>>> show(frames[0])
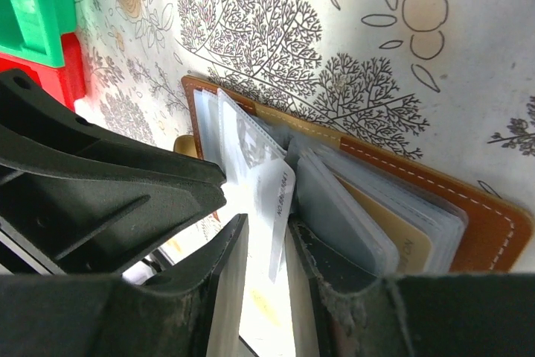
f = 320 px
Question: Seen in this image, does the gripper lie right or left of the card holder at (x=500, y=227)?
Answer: left

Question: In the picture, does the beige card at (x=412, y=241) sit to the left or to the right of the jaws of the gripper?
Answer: right

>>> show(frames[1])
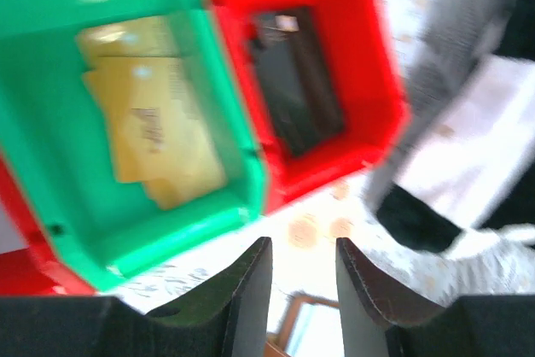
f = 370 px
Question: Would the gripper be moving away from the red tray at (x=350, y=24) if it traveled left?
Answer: yep

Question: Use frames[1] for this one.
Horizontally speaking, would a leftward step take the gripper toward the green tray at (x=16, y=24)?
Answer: yep

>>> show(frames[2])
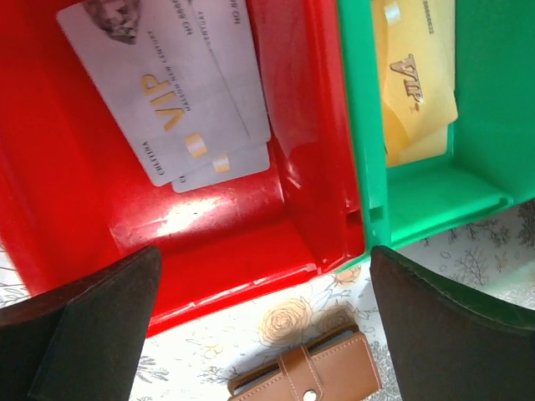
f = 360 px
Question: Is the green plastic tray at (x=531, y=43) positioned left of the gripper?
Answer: nope

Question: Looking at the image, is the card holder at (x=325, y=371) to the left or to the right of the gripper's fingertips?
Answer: right

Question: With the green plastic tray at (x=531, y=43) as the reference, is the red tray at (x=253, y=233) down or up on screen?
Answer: down

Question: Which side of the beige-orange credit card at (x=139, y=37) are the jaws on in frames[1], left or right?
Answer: right

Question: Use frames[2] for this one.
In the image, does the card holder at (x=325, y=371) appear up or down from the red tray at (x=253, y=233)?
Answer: down

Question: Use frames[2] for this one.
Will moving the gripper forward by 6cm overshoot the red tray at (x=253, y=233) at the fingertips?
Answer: yep

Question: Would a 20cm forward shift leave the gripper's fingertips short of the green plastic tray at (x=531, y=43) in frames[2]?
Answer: nope

